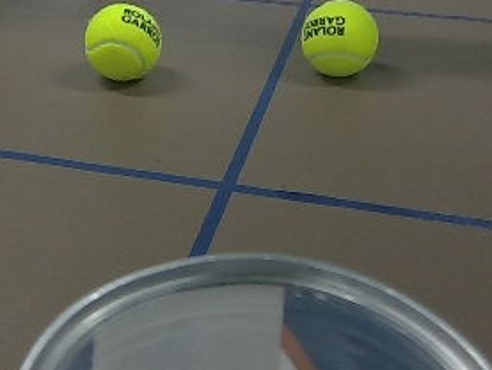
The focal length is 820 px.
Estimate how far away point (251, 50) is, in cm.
80.4
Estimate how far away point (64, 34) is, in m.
0.84
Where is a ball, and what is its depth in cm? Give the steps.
Location: (121, 38)
Opposite edges: (123, 4), (123, 80)
Apparent size = 80 - 4 = 76 px
True size ≈ 6.7 cm
Depth = focal length · true size / apparent size = 820 · 6.7 / 76 = 72.3 cm
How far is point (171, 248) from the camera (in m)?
0.52
